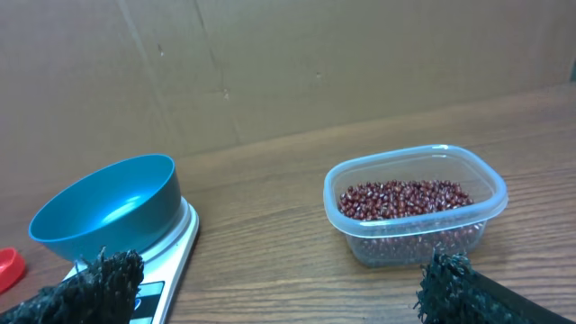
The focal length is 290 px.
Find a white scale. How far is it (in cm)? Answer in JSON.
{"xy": [165, 256], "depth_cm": 34.5}
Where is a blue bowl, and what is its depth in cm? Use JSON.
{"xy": [117, 220], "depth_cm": 29.1}
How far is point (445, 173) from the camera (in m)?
0.327
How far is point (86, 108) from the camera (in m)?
0.625
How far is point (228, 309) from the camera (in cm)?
29.3
